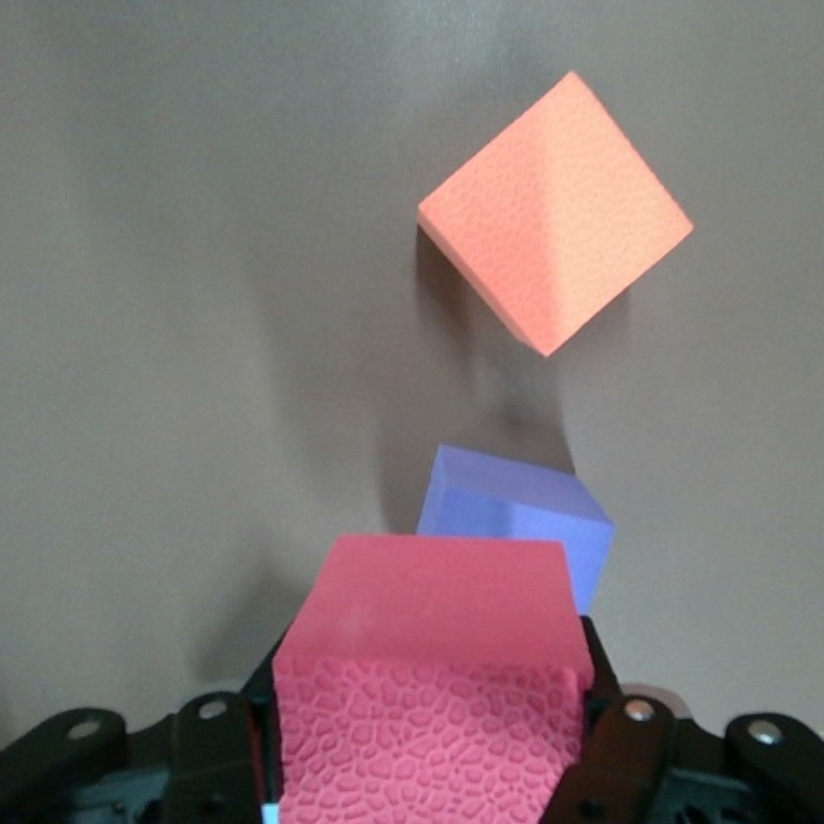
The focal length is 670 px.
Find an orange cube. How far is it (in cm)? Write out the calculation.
Pixel: (557, 215)
Edges: (492, 142), (621, 291)
Apparent size = √((621 - 492)² + (291 - 142)²) = 197 px
Physical size ≈ 5.8 cm
Distance from the camera = focal length · physical size / apparent size = 670 · 5.8 / 197 = 19.7 cm
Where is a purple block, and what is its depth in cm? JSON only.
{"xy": [484, 496], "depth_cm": 21.6}
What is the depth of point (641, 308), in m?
0.268
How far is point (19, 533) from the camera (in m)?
0.264
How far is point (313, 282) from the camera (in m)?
0.254
